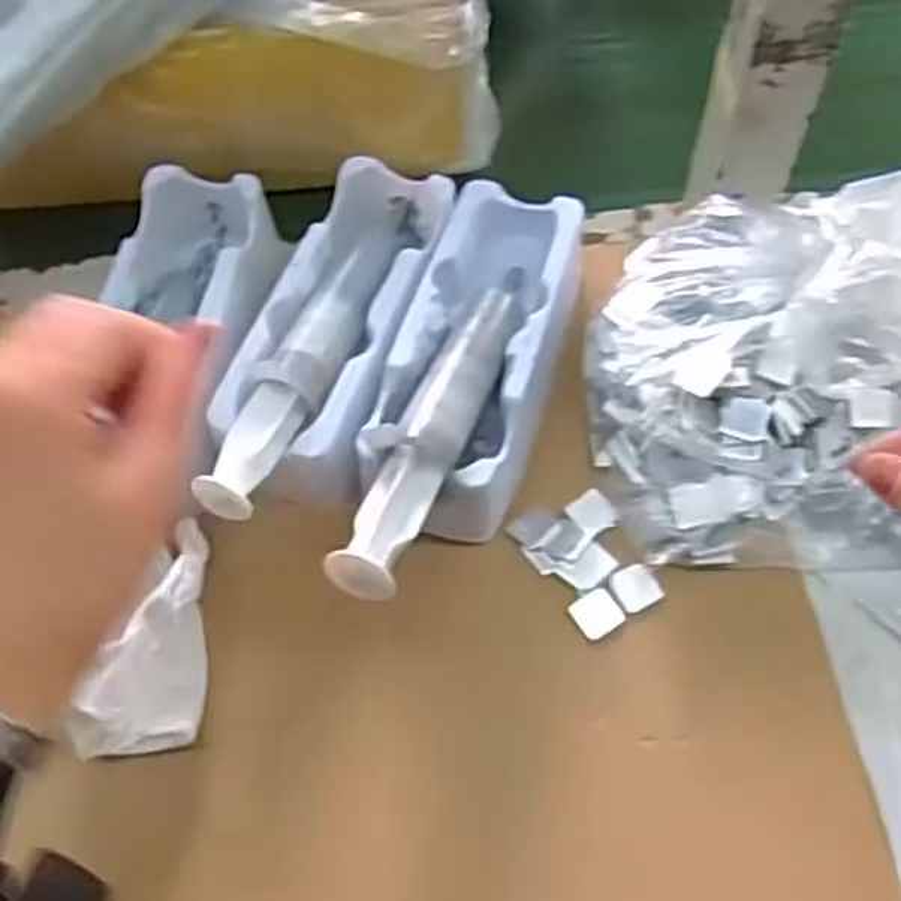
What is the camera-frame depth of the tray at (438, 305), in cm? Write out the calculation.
Edge pixels: (556, 197), (431, 536)
True size across the line of sight ≈ 18.4 cm
Size in pixels = √((556 − 431)² + (536 − 197)²) = 361 px
Focal length ≈ 940 px
Depth = focal length × true size / size in pixels = 940 × 18.4 / 361 = 47.9 cm
